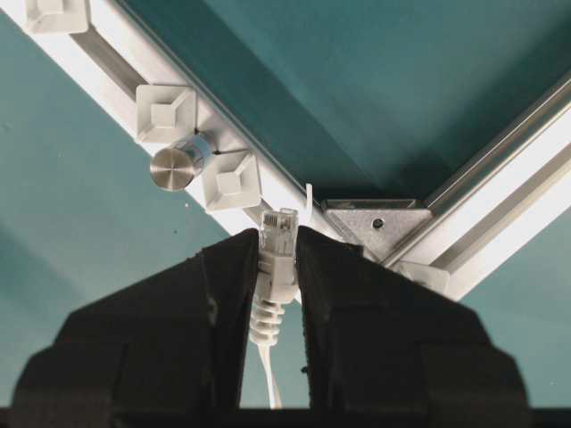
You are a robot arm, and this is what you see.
Question: Which is farther out, the point at (209, 115) or the point at (462, 160)?
a) the point at (209, 115) b) the point at (462, 160)
Answer: b

Question: Quick one: depth of the point at (555, 94)?
a) 11 centimeters b) 6 centimeters c) 22 centimeters
Answer: c

Question: Between the point at (185, 206) and the point at (14, 357), what's the distance?
a) 49 centimeters b) 22 centimeters c) 5 centimeters d) 10 centimeters
Answer: d

